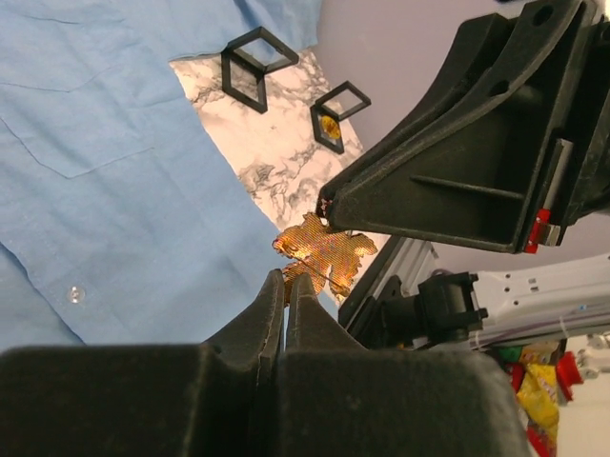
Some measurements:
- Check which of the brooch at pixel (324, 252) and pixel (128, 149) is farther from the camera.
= pixel (128, 149)
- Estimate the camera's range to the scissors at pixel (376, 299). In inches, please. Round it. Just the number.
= not in the image
